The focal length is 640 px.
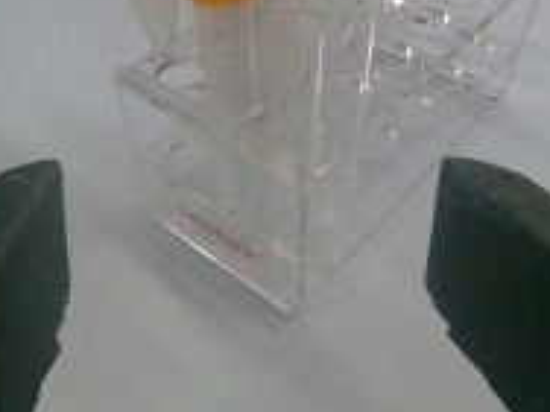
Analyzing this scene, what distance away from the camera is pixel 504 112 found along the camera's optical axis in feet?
0.988

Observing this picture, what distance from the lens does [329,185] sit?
19.8 cm

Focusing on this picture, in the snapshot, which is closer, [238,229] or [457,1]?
[238,229]

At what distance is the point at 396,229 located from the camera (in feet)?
0.841

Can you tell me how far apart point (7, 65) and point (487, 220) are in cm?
30.5

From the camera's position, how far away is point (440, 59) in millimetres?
214

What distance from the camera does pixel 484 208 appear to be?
0.294 feet

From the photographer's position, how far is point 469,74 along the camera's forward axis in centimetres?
27.7

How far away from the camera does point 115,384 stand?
21.1 cm

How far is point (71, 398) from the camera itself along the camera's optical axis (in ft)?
0.680

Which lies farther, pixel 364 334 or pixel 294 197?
pixel 364 334

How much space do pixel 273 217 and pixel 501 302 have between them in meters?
0.115

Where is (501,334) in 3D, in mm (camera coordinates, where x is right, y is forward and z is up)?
(29, 87, -17)

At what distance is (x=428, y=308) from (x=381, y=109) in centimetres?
7.8

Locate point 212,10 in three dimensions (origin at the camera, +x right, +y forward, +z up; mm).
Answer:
(-17, 165, 51)

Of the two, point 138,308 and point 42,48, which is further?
point 42,48

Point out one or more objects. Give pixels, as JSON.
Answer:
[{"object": "clear rack", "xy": [317, 197]}]

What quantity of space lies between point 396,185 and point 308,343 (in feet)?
0.246
